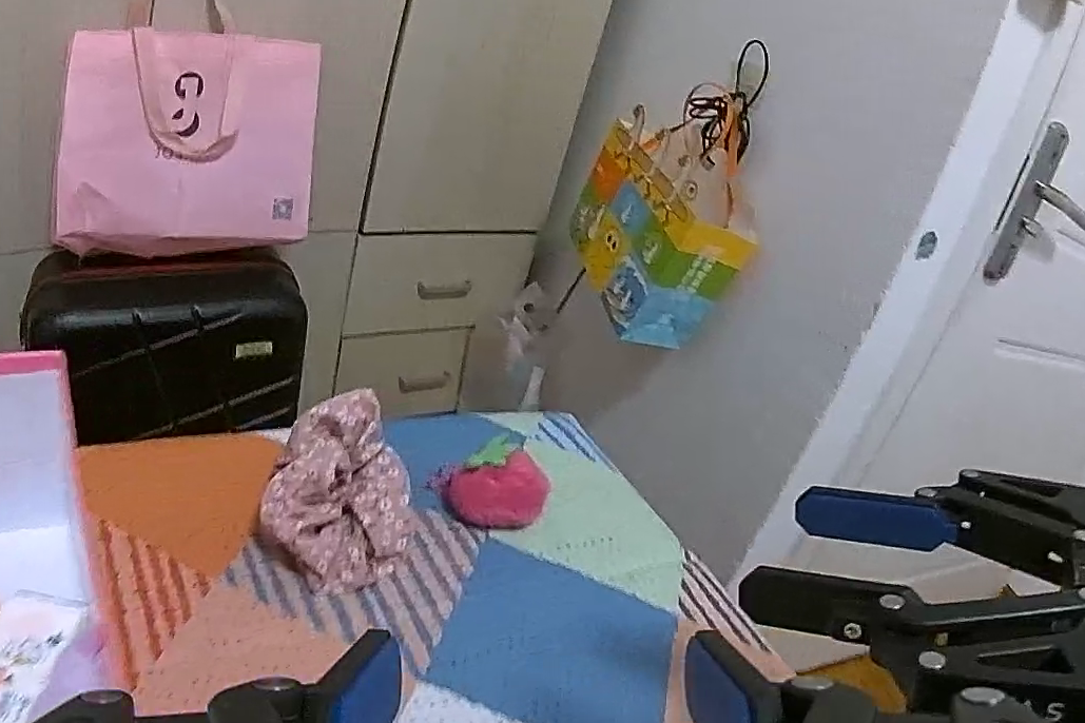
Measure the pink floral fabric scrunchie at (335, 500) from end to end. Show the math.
Actual span ~ 9.9 cm
Edges: (300, 417), (368, 585)
Span in the image = sqrt((368 - 300)**2 + (585 - 417)**2) = 181 px
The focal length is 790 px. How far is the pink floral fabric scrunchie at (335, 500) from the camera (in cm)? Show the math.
Depth = focal length * actual span / span in the image = 790 * 9.9 / 181 = 43.2 cm
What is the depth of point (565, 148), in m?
1.246
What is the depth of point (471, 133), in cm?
113.4
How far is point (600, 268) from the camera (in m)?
1.053
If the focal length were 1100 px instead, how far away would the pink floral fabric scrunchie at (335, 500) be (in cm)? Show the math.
Depth = focal length * actual span / span in the image = 1100 * 9.9 / 181 = 60.2 cm
